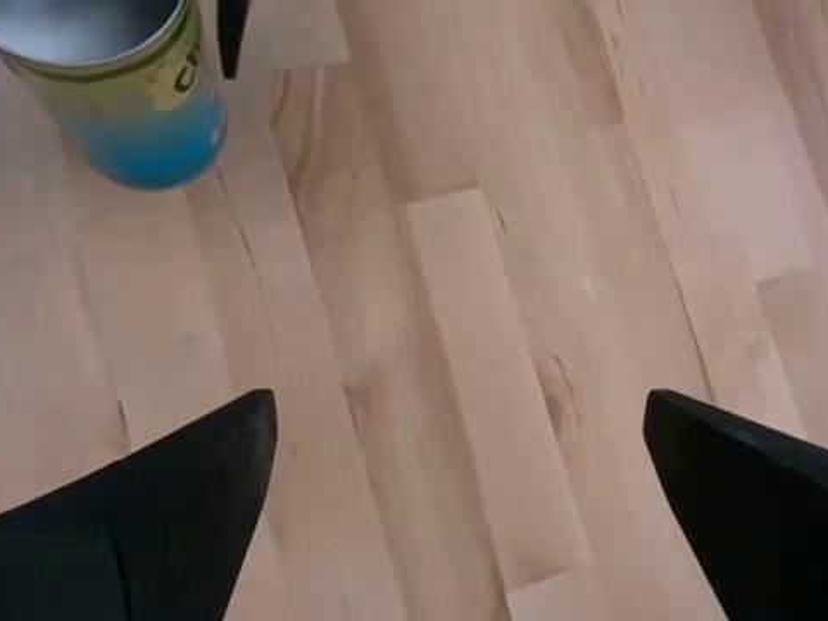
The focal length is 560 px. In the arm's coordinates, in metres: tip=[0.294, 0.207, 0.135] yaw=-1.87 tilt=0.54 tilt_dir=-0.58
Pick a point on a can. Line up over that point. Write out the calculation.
Can: at (107, 59)
Going straight down, the gripper lands at: (386, 405)
Offset right in the picture ≈ -0.093 m
Offset up in the picture ≈ 0.099 m
Picture right, in the arm's axes = (cos(yaw), sin(yaw)) = (cos(-1.87), sin(-1.87)) = (-0.295, -0.956)
Picture up, in the arm's axes = (-sin(yaw), cos(yaw)) = (0.956, -0.295)
Move = offset right × picture right + offset up × picture up = -0.093 × (-0.295, -0.956) + 0.099 × (0.956, -0.295) = (0.122, 0.060) m
Target = tip + move = (0.294, 0.207) + (0.122, 0.060) = (0.416, 0.267) m
Distance to move = √(0.122² + 0.060²) = 0.136 m
Lined up before the move (within 0.02 m)? 0.136 ≥ 0.02, so no
